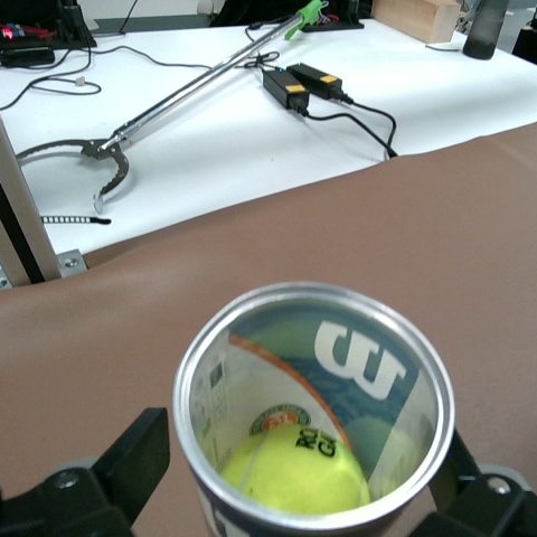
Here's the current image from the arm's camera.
The ball — how much sideways and how much up or down to line up?
Left 1 mm, down 8 mm
The blue-and-white Wilson can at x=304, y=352 — how much sideways and how much up or down to line up?
Right 3 mm, up 32 mm
